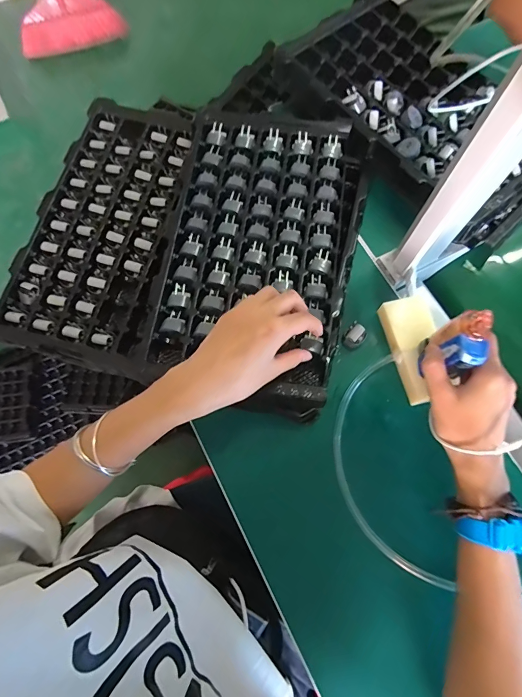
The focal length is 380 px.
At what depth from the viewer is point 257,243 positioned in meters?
0.440

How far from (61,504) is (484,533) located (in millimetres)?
370

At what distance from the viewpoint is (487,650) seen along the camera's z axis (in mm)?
297

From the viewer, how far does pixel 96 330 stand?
0.435m

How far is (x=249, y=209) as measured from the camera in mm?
448

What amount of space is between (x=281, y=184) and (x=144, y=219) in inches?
6.99

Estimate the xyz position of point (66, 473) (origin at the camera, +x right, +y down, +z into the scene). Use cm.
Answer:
(-17.8, 11.5, 34.6)

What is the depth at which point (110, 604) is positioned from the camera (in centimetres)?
26.1

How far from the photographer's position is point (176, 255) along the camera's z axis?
436 millimetres

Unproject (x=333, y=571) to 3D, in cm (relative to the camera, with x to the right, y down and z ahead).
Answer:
(7.6, 23.3, 39.5)

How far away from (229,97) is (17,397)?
1002 mm

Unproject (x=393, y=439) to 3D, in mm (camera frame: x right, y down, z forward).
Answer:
(148, 102, 423)

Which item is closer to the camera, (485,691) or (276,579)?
(485,691)

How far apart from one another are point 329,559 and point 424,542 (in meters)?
0.099

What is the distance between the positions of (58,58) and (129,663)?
89.96 inches

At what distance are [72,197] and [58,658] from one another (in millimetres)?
486

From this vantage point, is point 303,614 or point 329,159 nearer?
point 303,614

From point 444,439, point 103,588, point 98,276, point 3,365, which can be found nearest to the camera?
point 103,588

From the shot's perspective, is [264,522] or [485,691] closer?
[485,691]

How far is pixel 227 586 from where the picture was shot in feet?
1.300

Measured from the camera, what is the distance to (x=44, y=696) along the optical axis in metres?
0.201

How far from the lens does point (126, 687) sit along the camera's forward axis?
24.5 cm

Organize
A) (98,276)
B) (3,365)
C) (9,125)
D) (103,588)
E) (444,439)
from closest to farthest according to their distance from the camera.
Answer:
(103,588) < (444,439) < (98,276) < (3,365) < (9,125)
